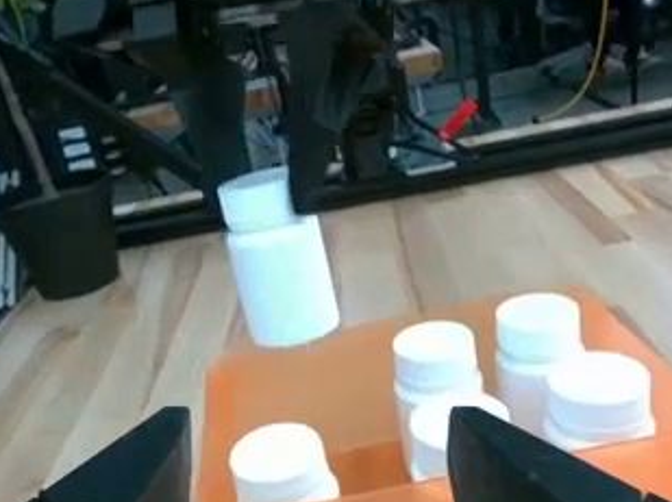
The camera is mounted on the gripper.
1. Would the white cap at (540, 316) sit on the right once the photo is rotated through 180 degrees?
no
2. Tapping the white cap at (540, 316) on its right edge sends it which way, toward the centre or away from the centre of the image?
toward the centre
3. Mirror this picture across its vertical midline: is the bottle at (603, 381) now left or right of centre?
left
